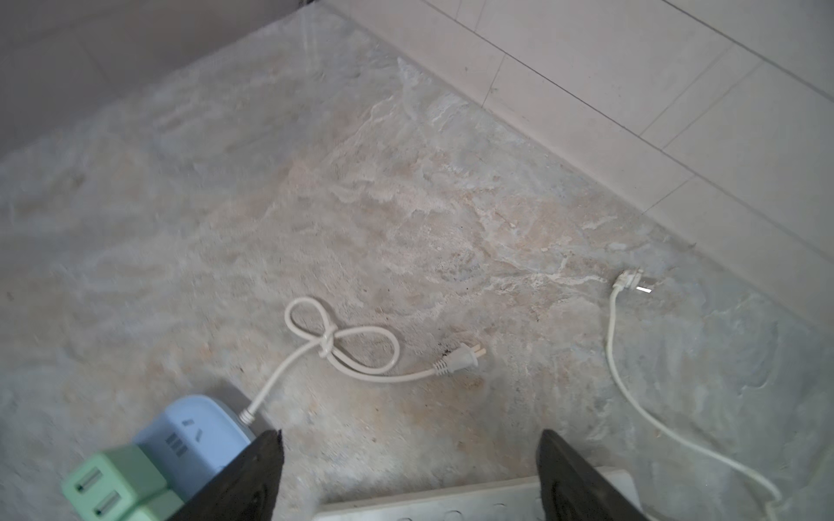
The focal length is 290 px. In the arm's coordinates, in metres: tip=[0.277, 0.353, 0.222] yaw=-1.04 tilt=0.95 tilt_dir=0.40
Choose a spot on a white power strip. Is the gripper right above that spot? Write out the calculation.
White power strip: at (499, 500)
Going straight down, the gripper lands at: (366, 440)
Error right in the picture ≈ 0.119 m
Error up in the picture ≈ -0.043 m
Picture right, in the arm's axes = (cos(yaw), sin(yaw)) = (cos(-1.04), sin(-1.04)) = (0.506, -0.862)
Picture up, in the arm's axes = (-sin(yaw), cos(yaw)) = (0.862, 0.506)
Move = error right · picture right + error up · picture up = 0.119 · (0.506, -0.862) + (-0.043) · (0.862, 0.506) = (0.023, -0.124) m
Goal = tip + move = (0.277, 0.353) + (0.023, -0.124) = (0.300, 0.229) m
Length of the move = √(0.023² + (-0.124)²) = 0.126 m
Lined up (within 0.02 m)? 0.126 ≥ 0.02, so no
